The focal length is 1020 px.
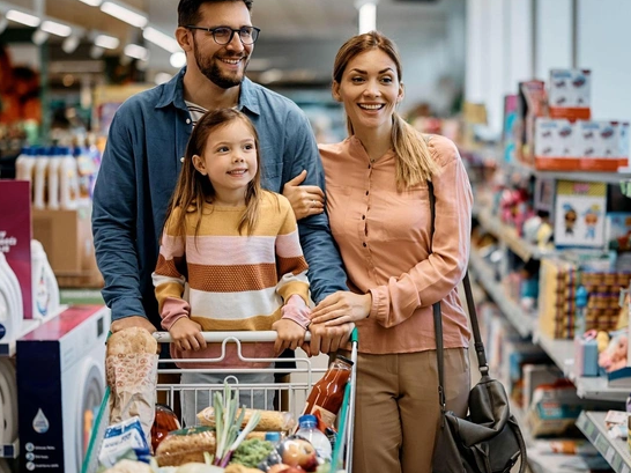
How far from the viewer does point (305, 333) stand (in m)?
2.52

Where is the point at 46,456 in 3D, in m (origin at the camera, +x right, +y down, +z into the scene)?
(-1.02, 0.83, 3.90)

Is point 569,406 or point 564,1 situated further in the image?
point 564,1

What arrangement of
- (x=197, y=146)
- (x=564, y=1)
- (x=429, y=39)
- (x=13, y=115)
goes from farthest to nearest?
1. (x=429, y=39)
2. (x=13, y=115)
3. (x=564, y=1)
4. (x=197, y=146)

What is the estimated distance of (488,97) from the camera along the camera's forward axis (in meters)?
13.5

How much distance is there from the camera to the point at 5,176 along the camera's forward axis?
563 cm

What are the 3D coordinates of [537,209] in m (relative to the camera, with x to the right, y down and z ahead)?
(1.34, -0.16, 6.13)

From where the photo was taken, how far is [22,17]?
55.5 ft

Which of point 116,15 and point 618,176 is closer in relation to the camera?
point 618,176

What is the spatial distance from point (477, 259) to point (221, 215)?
6.22 metres

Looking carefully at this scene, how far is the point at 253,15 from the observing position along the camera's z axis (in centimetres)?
2041

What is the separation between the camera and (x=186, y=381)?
105 inches

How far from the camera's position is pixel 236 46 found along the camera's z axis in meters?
2.74

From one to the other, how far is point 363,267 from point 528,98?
342cm

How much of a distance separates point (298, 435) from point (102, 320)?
8.38 ft

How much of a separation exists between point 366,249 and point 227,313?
1.97 ft

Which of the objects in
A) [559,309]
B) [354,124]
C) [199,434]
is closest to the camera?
[199,434]

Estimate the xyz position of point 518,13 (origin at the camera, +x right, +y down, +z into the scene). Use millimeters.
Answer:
(2234, -2458, 11203)

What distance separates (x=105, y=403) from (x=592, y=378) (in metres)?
2.61

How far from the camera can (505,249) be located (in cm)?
700

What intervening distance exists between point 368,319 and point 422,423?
1.20ft

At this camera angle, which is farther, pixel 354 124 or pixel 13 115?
pixel 13 115

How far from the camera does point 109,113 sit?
9.86 meters
